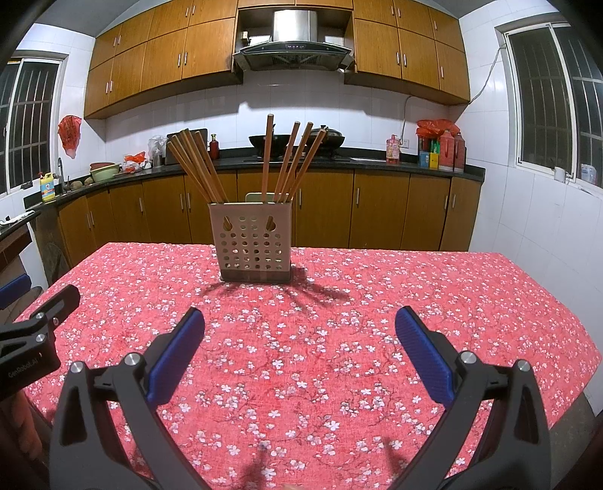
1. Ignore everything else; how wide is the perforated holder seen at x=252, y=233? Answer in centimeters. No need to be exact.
13 cm or so.
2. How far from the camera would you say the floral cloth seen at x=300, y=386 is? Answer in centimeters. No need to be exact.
That's 21 cm.
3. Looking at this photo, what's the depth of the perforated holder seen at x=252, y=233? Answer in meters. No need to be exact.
Roughly 0.36 m from the viewpoint.
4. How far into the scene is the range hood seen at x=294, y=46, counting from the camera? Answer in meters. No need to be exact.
Maybe 1.16 m.
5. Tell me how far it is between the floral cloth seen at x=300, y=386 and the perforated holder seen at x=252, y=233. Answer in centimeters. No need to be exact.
Around 24 cm.
